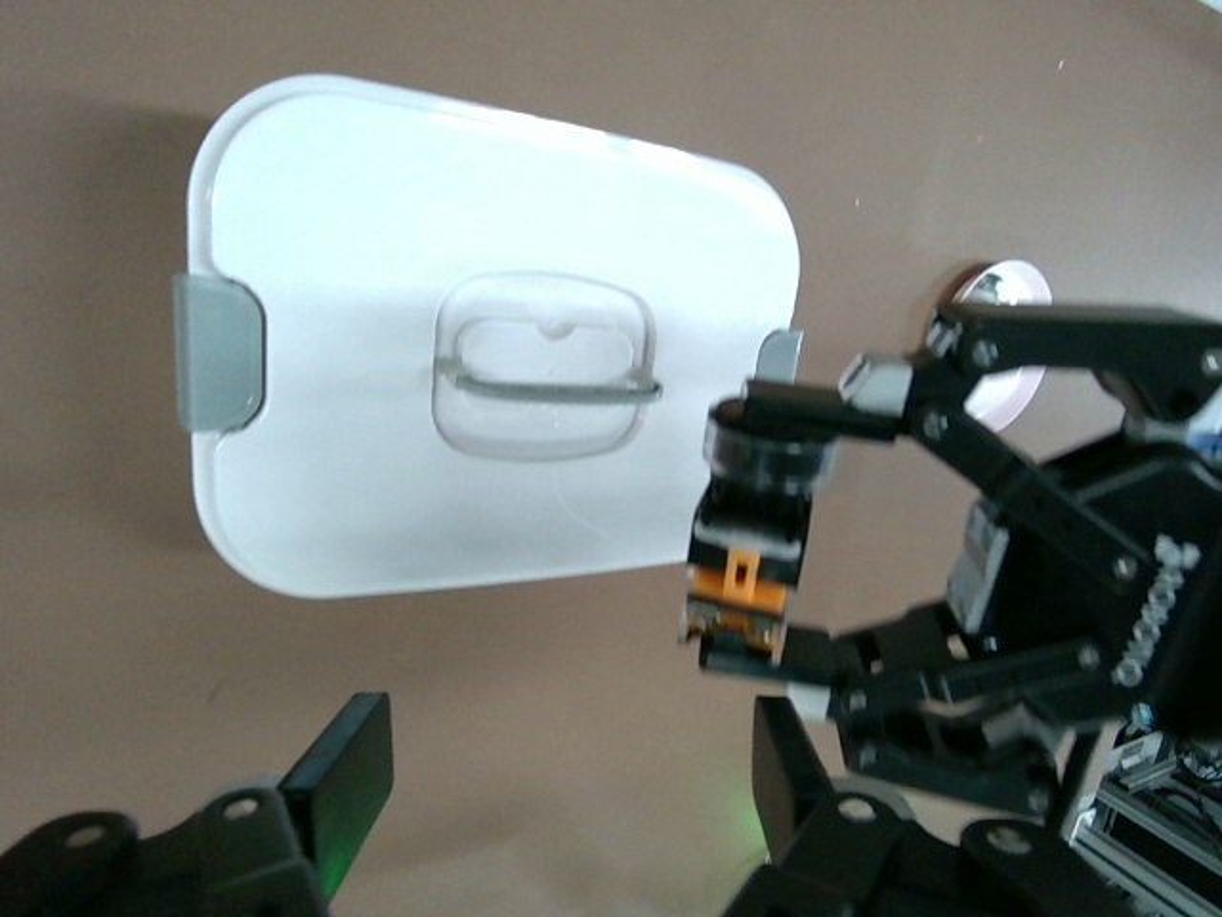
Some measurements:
> What's the end-to-end length of the grey latch at (218,314), in cm?
6.4
> For this image, determine the depth of the grey latch at (218,314). Answer in cm.
30.8
